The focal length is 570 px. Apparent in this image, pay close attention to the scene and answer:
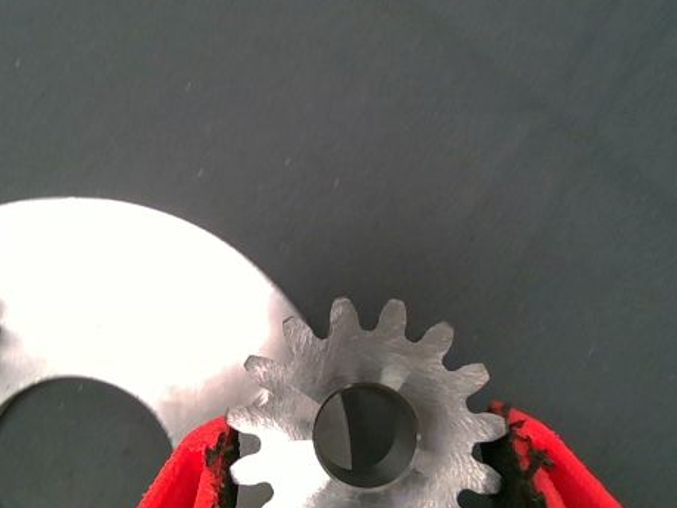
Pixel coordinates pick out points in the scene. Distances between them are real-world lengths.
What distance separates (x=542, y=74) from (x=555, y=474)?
0.11m

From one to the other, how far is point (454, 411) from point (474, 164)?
8.5 cm

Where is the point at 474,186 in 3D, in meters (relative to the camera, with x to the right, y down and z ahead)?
(0.036, -0.018, 0.153)

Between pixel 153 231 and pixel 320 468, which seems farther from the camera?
pixel 153 231

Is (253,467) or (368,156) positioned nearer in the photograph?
(253,467)

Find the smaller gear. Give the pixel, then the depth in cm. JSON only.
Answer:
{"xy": [362, 435], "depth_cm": 13.8}

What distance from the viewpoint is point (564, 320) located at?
154 mm

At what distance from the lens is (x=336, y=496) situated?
3.12 inches

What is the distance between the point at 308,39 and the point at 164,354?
8.9 cm

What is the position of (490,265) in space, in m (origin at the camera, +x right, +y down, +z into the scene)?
(0.040, 0.003, 0.152)

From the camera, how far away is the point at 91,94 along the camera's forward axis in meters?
0.14

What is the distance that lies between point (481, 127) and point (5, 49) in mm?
125

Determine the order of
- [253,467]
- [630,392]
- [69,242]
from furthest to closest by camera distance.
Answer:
[630,392] > [69,242] > [253,467]

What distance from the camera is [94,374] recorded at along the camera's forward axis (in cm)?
13.4

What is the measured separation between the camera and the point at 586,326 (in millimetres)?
155

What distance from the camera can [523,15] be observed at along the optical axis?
0.16 metres

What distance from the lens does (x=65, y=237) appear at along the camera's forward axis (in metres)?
0.14

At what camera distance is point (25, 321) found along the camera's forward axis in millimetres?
133
